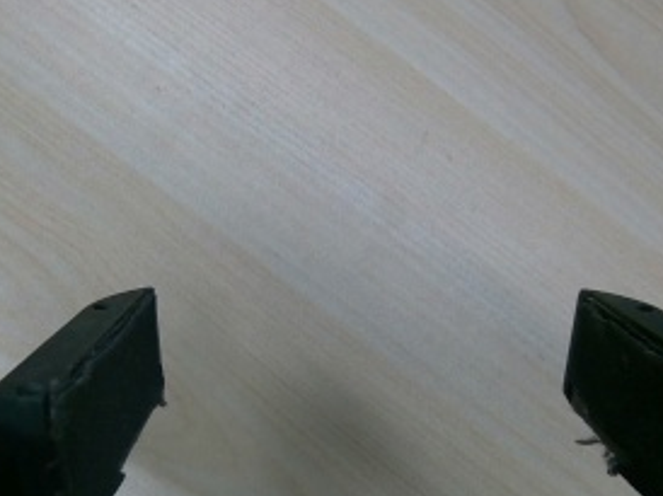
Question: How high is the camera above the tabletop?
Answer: approx. 14.2 cm

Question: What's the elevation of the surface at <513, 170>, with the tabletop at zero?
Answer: approx. 0.0 cm

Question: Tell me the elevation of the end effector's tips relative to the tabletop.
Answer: approx. 3.3 cm

